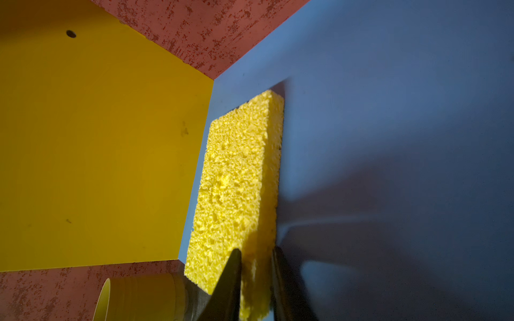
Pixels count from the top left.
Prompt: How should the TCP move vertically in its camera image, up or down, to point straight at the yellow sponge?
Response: up

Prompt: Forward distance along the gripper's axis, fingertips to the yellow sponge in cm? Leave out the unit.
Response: 3.0

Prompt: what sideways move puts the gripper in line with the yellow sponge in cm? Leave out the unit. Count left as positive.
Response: +0.8

